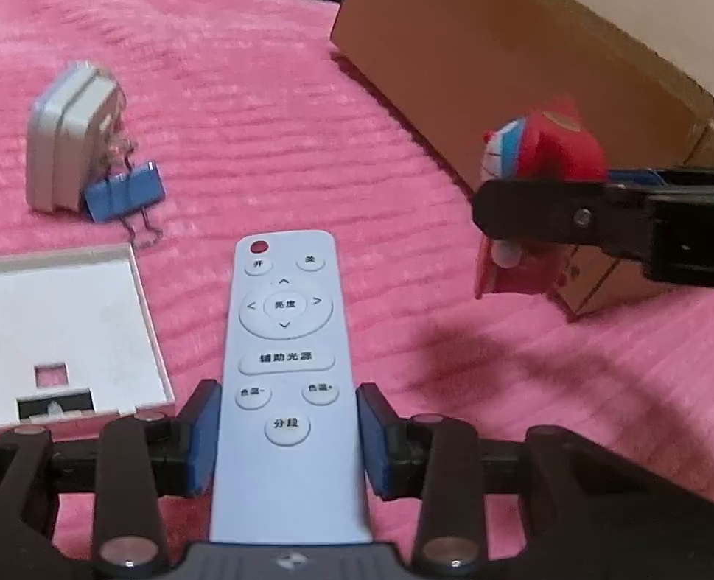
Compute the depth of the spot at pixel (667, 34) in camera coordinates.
about 1037 mm

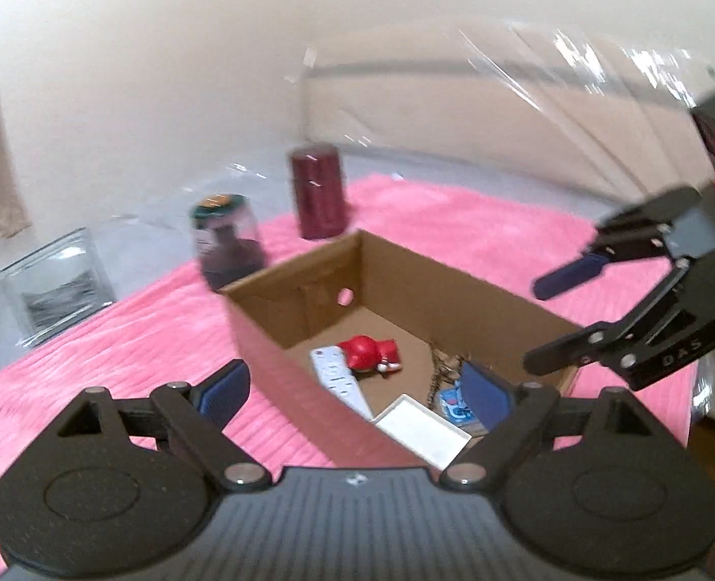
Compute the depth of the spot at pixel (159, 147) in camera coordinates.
about 1149 mm

